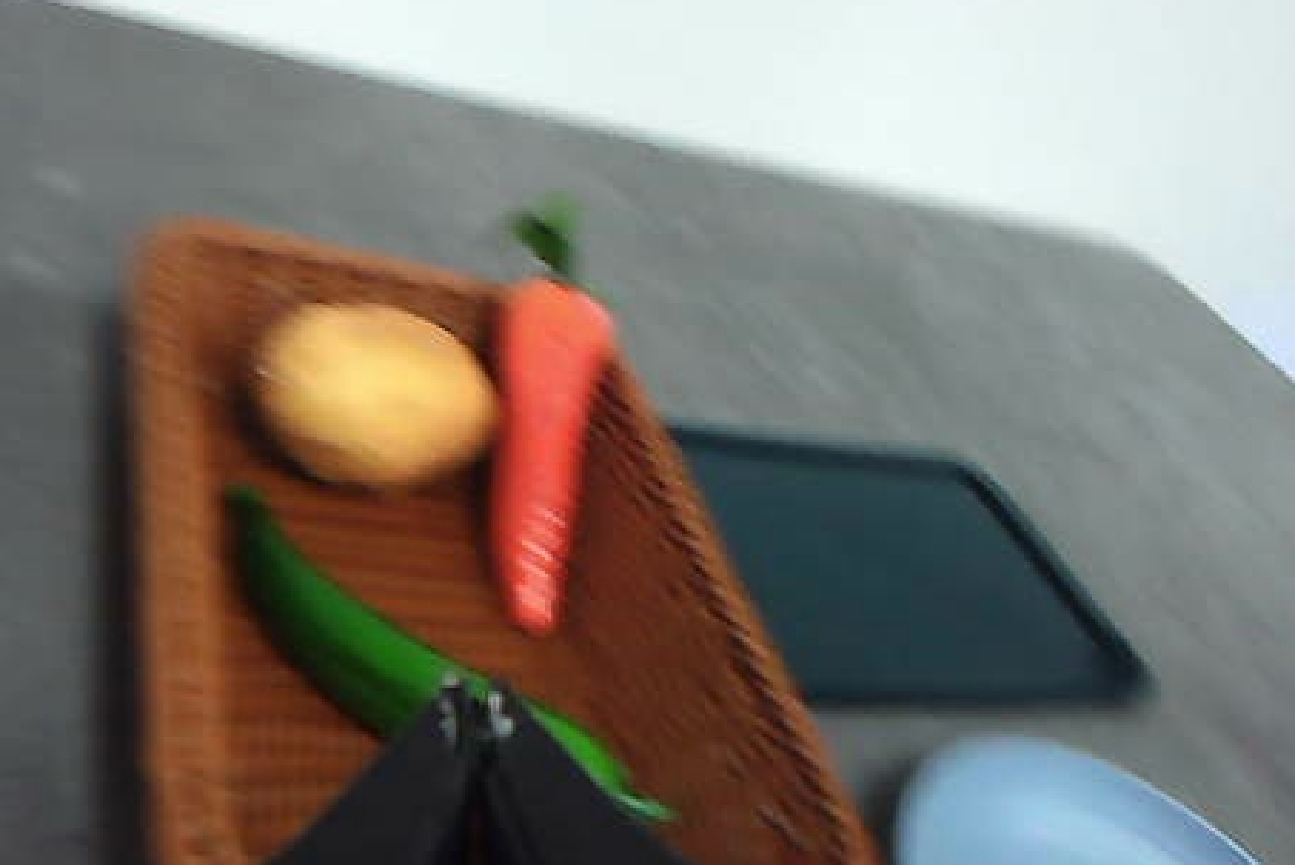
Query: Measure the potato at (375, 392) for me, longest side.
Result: ~89 millimetres
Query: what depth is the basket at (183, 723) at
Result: ~296 millimetres
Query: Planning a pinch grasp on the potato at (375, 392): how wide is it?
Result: ~63 millimetres
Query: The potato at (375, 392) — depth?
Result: ~426 millimetres
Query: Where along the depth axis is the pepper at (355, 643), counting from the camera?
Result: ~375 millimetres
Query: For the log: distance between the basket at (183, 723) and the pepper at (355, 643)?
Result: ~85 millimetres
